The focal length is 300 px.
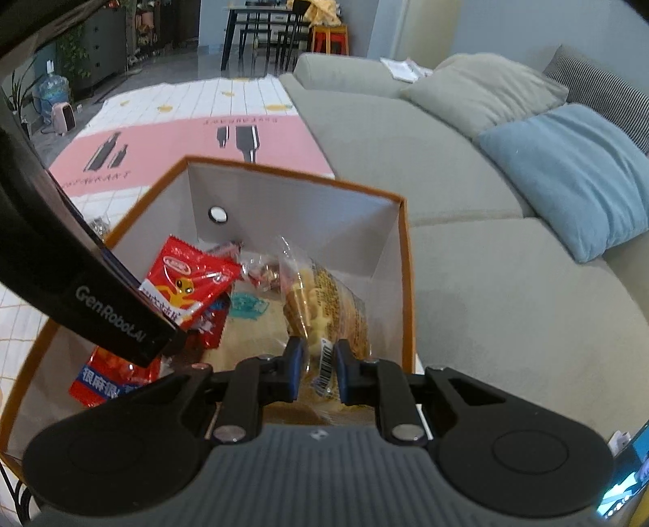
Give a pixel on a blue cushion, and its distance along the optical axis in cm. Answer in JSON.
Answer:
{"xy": [568, 174], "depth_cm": 44.6}

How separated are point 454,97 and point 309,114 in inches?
17.89

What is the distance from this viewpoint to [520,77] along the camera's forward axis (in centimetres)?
63.7

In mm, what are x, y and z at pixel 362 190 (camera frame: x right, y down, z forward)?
(36, -73, 259)

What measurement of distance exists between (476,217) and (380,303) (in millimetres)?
334

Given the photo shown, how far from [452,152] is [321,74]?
597mm

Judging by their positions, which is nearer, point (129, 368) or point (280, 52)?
point (129, 368)

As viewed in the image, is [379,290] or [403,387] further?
[379,290]

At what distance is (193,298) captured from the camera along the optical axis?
0.179 m

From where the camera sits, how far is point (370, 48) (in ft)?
6.587

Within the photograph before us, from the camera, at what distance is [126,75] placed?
2.484 metres

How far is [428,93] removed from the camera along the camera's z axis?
813 millimetres

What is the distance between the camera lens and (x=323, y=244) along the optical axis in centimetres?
31.3

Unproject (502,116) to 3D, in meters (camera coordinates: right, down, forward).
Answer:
(0.504, -0.434, 0.651)

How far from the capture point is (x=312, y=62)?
3.062 ft

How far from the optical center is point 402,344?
0.173 metres

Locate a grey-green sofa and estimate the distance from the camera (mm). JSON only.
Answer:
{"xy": [467, 251], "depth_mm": 404}

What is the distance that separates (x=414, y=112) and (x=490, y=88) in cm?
26.5

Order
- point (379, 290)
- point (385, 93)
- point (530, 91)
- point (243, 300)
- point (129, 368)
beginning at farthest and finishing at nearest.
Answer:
point (385, 93) > point (530, 91) > point (379, 290) > point (243, 300) > point (129, 368)
